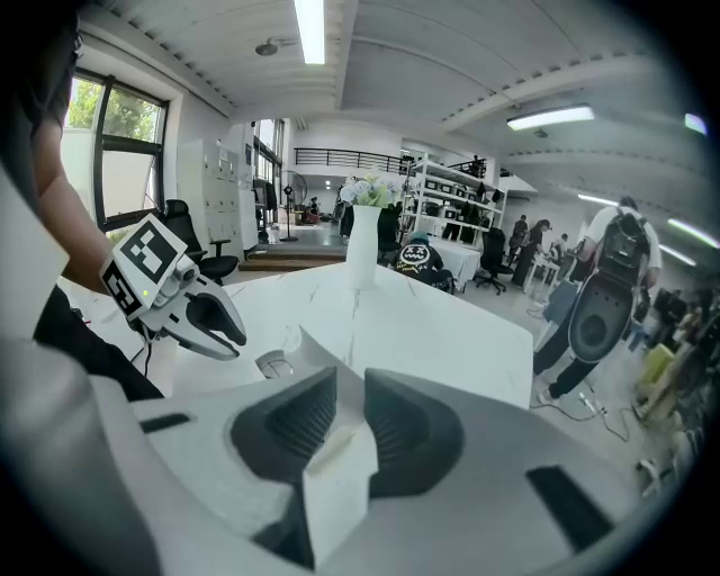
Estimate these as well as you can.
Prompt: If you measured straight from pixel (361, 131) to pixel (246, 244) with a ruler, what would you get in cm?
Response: 406

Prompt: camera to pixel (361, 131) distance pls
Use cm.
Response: 352

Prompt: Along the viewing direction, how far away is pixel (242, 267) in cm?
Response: 251

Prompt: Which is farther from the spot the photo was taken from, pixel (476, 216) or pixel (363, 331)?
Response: pixel (476, 216)

